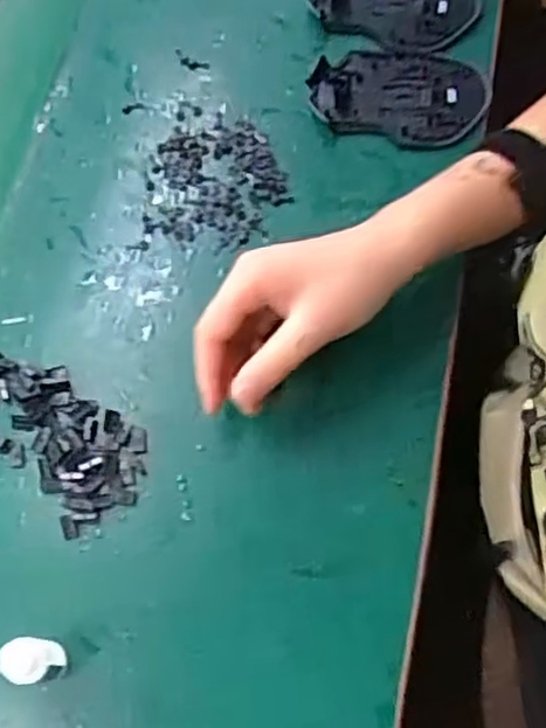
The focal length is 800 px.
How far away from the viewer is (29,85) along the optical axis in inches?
22.64

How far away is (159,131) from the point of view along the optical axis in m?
0.547

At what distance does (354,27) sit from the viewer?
572 millimetres

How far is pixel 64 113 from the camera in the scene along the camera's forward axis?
1.818 feet

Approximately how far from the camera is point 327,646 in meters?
0.432

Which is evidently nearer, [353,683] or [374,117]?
[353,683]

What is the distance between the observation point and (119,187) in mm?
534

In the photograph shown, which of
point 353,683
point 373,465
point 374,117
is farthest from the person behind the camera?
point 374,117

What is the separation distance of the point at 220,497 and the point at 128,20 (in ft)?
1.202

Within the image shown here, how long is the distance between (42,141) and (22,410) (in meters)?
0.197

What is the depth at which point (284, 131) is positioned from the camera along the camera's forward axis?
1.780ft

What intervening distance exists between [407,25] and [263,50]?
0.101 metres

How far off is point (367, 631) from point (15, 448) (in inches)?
8.90

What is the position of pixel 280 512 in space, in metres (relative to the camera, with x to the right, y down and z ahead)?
(0.004, 0.086, 0.463)

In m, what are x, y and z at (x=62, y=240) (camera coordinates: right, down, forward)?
(-0.140, -0.083, 0.523)

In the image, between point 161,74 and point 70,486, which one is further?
point 161,74

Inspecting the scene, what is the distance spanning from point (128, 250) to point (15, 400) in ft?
0.395

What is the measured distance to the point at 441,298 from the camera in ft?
1.587

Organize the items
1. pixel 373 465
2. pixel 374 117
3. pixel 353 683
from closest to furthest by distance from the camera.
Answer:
pixel 353 683
pixel 373 465
pixel 374 117

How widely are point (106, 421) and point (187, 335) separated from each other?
0.072 m

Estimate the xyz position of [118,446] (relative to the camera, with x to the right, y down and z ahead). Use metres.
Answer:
(-0.091, 0.049, 0.465)

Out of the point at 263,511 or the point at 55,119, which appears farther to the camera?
the point at 55,119

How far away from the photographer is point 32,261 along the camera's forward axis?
0.521 metres
